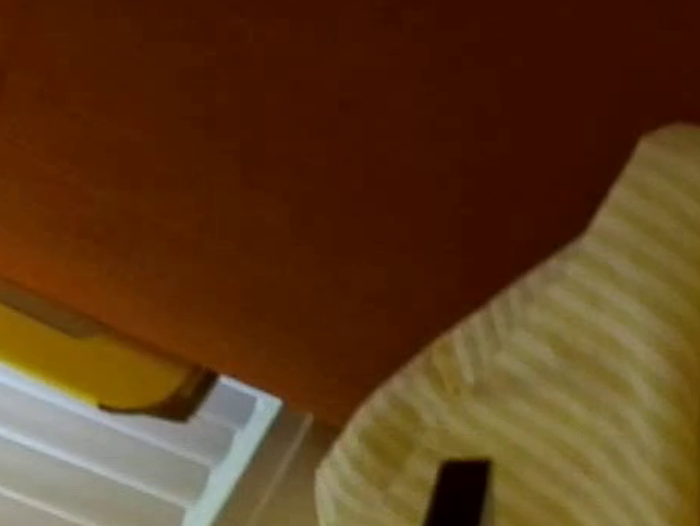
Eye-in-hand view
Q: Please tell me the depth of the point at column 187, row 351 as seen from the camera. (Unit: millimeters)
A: It's roughly 424 millimeters from the lens.
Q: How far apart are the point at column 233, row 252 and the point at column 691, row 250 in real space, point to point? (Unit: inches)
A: roughly 6.2 inches
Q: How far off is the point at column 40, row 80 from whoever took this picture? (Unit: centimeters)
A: I'd say 39.3 centimeters.
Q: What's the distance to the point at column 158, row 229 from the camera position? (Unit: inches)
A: Estimated at 15.6 inches.
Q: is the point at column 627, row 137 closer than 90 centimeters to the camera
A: Yes
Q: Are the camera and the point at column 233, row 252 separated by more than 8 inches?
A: Yes
